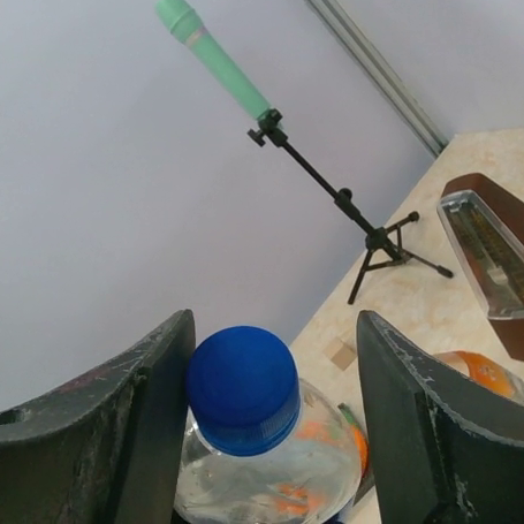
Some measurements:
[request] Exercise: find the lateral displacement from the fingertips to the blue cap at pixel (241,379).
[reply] left 0.9 cm
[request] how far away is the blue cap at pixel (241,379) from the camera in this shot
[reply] 12.7 cm
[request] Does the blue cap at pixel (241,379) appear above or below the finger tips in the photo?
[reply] below
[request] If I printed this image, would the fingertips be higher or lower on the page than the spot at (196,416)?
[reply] higher
